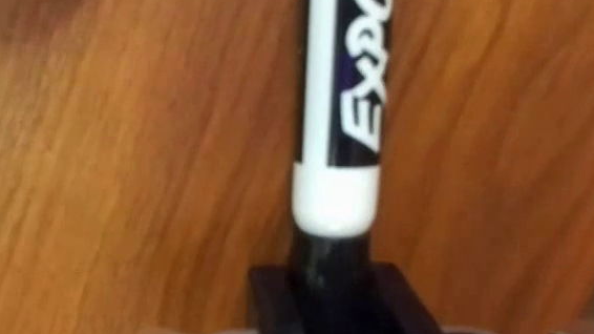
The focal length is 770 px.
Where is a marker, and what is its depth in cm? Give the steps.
Location: (356, 36)
Endpoints: (303, 98), (385, 103)
Apparent size = √((385 - 303)² + (103 - 98)²) = 82 px
Actual size ≈ 1.5 cm
Distance = focal length · actual size / apparent size = 770 · 1.5 / 82 = 14.1 cm
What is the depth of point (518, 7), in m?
0.157
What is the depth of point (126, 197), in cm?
16.3
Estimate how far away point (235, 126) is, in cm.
16.0
